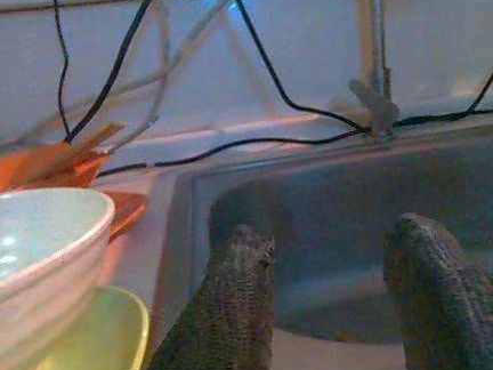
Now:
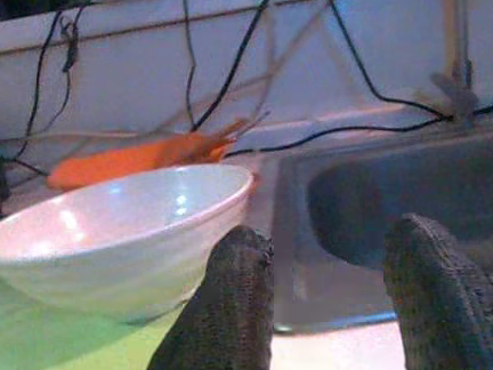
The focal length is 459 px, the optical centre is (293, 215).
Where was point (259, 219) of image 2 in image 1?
[146, 256]
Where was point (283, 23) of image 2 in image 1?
[178, 15]
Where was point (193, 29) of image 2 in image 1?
[64, 16]
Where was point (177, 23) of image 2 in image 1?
[43, 8]
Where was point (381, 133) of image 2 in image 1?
[295, 145]
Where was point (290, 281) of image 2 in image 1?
hidden
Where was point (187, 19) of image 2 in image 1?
[57, 5]
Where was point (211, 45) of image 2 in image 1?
[89, 37]
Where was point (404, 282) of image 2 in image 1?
on the gripper
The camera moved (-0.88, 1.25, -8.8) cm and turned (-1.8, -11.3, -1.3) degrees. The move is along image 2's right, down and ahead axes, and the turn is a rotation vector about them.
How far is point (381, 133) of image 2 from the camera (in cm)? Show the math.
Same point in image 1: (295, 145)
Lens distortion: small
With the camera's turn undone = (295, 145) rotated by (1.8, 11.3, 1.3) degrees = (389, 130)
Shift in x = 389 - 381 = 8 px, too small to triangulate
Depth by eye: about 68.5 cm
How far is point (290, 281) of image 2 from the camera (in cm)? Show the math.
Same point in image 1: hidden, so can't triangulate
Depth by eye: about 31.8 cm
